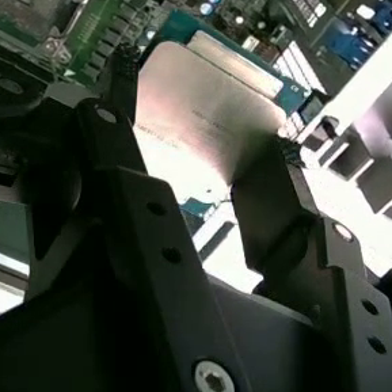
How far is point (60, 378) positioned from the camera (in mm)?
64

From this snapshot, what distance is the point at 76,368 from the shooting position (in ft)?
0.22

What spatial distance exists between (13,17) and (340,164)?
0.27 meters

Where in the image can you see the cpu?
(202, 99)

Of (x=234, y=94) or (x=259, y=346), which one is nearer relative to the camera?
(x=259, y=346)

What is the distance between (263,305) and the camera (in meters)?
0.09

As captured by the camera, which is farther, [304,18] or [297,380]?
[304,18]

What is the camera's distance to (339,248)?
0.11m

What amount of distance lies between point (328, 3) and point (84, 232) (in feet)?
0.75

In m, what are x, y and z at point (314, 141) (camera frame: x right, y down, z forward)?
(0.055, -0.026, 0.257)

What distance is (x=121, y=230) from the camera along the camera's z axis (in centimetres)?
7.9

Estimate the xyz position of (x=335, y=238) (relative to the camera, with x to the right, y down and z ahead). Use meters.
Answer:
(0.029, 0.009, 0.117)

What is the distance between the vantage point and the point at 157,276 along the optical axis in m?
0.07

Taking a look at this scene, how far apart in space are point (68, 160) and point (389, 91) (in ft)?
1.24

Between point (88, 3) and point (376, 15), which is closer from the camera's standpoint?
point (376, 15)

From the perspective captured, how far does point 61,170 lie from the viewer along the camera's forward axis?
10.5 cm

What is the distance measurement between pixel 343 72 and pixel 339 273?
0.601ft

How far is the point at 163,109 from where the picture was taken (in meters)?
0.14
